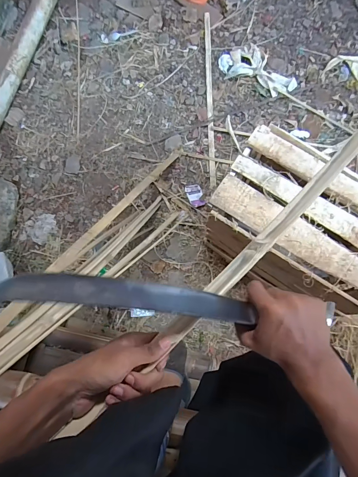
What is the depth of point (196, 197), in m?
1.252
